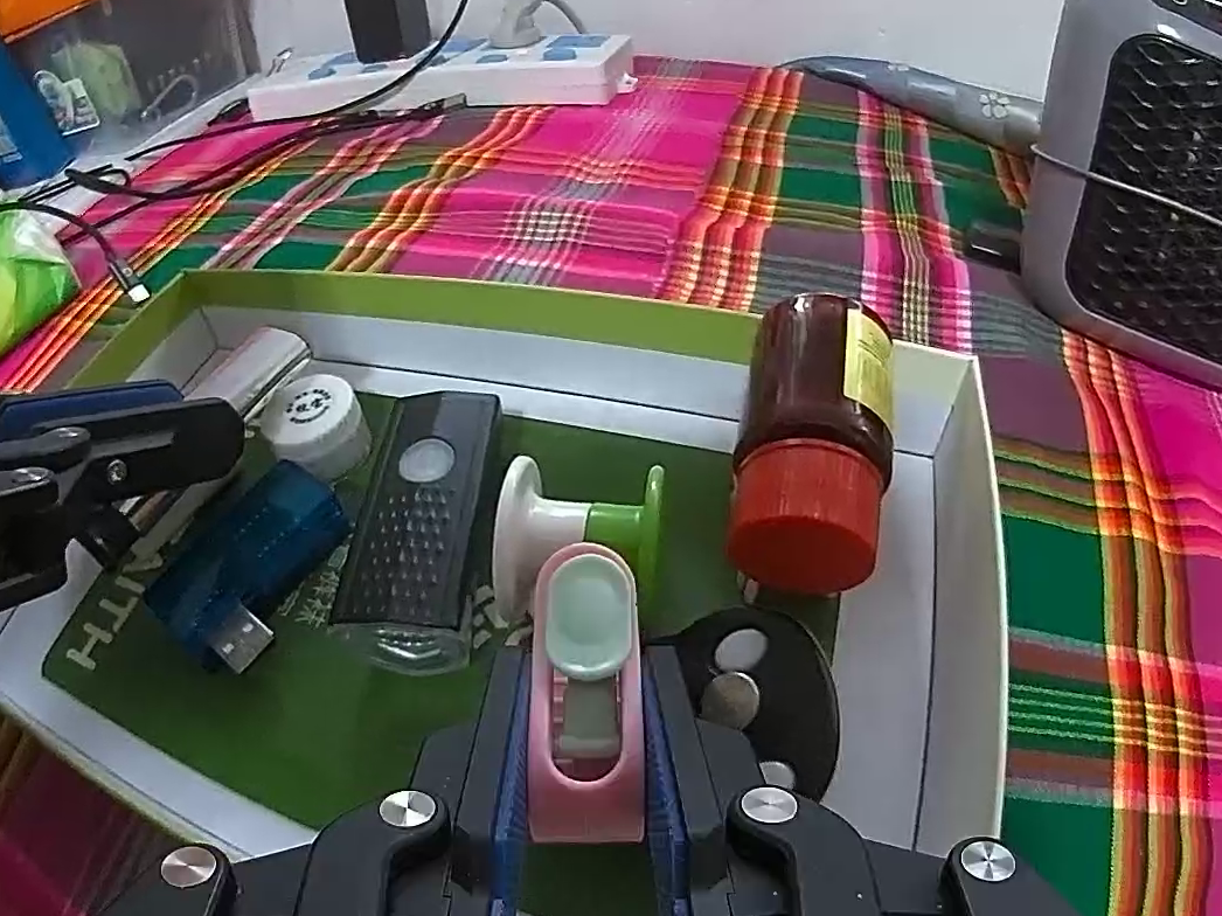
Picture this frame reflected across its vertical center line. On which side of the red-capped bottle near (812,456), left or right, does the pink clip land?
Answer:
right
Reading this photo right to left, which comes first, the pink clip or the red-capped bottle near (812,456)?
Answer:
the red-capped bottle
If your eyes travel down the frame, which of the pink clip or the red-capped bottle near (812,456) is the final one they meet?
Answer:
the pink clip
